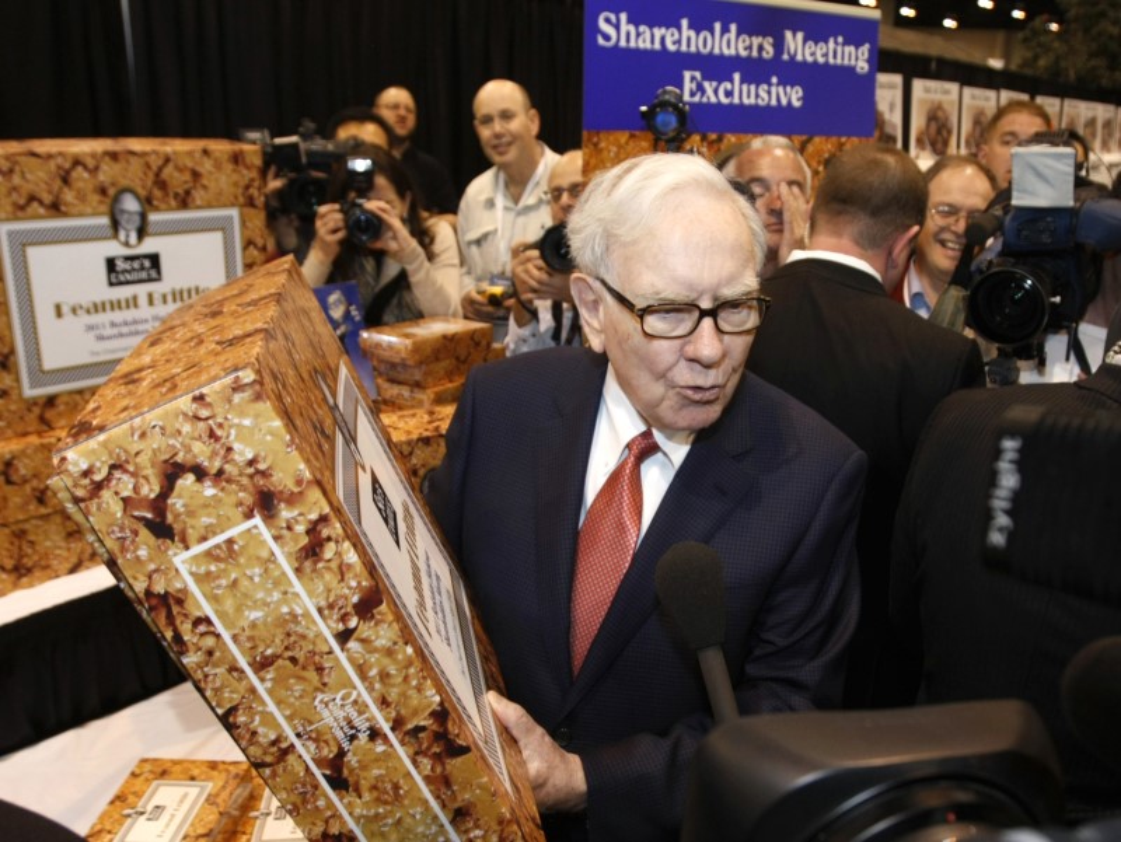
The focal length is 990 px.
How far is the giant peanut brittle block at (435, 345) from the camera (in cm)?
210.0
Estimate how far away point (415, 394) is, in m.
2.066
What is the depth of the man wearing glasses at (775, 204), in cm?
245.1
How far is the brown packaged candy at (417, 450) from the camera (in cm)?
188.6
